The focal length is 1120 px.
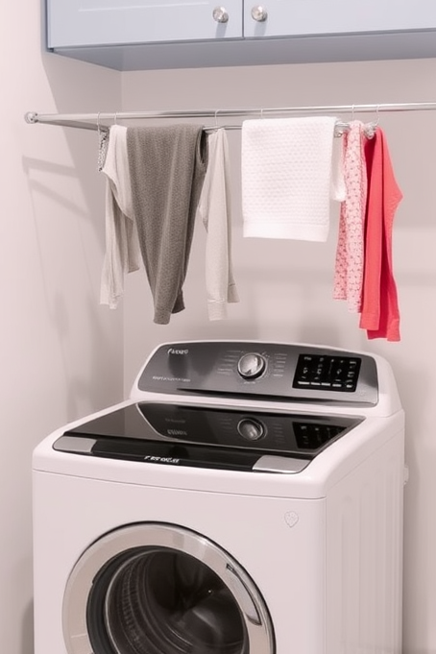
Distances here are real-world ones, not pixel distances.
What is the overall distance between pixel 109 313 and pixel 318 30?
95 centimetres

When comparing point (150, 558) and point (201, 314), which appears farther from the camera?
point (201, 314)

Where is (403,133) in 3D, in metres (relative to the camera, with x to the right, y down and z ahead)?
(0.43, -0.45, 2.60)

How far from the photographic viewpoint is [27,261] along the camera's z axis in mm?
2491

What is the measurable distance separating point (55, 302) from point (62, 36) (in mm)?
600

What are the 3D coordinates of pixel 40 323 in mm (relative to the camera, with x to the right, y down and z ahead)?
(-400, -9, 2547)

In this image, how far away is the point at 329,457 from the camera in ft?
6.73

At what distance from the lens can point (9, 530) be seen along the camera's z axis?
8.10 feet

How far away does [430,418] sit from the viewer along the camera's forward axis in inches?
104

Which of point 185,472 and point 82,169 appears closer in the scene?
point 185,472

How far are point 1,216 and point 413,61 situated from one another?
1.00 m

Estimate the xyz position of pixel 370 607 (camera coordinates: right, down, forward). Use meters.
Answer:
(0.31, 0.57, 2.32)

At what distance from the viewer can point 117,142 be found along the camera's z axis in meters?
2.35

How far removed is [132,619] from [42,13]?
4.35 ft

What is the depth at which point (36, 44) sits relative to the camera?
2.49 m

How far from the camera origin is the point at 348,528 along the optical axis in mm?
2136

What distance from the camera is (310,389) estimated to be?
97.4 inches

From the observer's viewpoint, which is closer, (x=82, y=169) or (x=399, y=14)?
(x=399, y=14)

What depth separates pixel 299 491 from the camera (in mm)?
1970

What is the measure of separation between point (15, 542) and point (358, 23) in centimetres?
133

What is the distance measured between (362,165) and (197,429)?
0.63 metres
